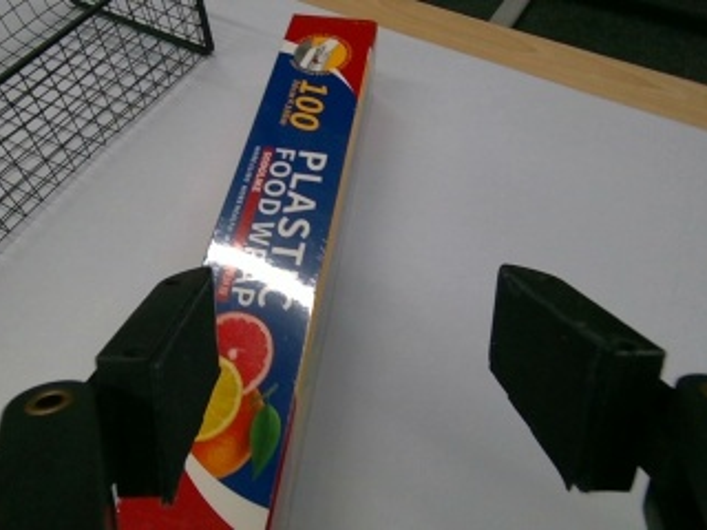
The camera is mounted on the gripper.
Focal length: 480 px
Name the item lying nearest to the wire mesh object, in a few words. the plastic food wrap box
which one is more distant point column 43, row 323 or point column 416, row 36
Reply in plain English. Point column 416, row 36 is the farther one.
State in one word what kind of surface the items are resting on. table
The box at column 290, row 199 or point column 54, row 387: which one is farther away from the camera? Reply in plain English. The box at column 290, row 199 is more distant.
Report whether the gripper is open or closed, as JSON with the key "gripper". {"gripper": "open"}
